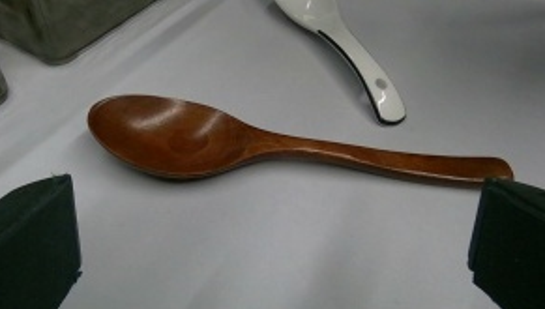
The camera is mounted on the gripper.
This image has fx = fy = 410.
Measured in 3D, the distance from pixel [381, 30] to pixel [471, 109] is 3 in.
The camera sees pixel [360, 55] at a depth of 9 in.
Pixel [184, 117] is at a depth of 7 in.
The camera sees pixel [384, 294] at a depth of 6 in.
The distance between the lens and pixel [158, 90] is 8 in.
